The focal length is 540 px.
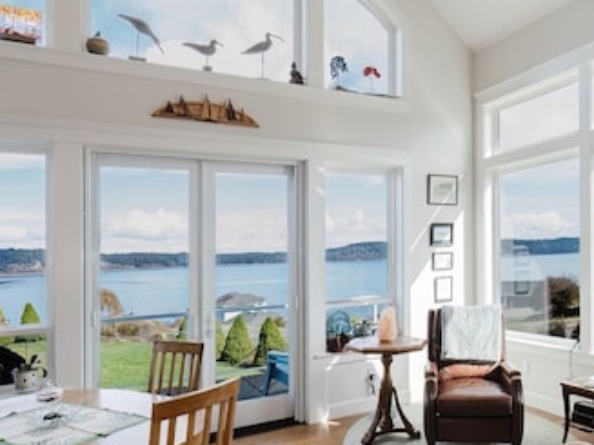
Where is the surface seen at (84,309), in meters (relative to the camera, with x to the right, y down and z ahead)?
(-1.48, 0.63, 4.03)

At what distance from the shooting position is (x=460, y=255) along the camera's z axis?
5.41 metres

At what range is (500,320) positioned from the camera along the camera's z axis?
13.9 feet

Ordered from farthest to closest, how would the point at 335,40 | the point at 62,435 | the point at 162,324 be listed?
the point at 335,40
the point at 162,324
the point at 62,435

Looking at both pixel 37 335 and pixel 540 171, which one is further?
pixel 540 171

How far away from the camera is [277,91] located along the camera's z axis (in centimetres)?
465

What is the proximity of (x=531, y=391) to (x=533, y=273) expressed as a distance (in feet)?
3.65

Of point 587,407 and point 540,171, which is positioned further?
point 540,171

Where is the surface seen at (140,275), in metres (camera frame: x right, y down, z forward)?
(-1.16, 0.41, 4.29)

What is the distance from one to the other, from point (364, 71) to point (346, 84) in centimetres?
26

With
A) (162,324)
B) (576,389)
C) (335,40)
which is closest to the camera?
(576,389)

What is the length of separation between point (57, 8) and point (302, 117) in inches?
74.8

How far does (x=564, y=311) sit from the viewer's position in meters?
4.60

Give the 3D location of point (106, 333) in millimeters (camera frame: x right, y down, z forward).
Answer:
(-1377, 827, 4161)

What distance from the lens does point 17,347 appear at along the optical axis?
3924 mm

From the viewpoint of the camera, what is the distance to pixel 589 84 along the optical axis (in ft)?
14.1

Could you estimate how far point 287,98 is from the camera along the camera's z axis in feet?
15.4

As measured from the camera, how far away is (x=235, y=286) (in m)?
4.59

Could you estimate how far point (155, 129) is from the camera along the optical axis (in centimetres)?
423

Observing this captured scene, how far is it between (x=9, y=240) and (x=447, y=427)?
3.27 metres

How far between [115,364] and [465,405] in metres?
2.58

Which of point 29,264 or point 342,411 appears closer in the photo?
point 29,264

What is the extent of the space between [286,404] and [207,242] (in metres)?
1.56
